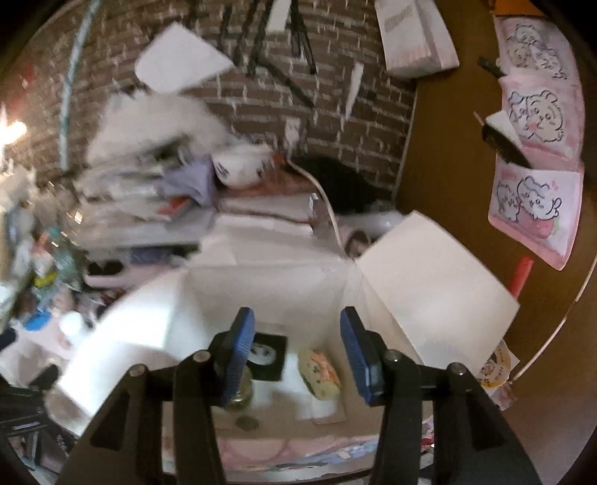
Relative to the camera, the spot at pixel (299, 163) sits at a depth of 45.4cm.
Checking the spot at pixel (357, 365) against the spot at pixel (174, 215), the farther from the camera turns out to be the spot at pixel (174, 215).
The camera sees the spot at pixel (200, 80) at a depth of 46.4cm.
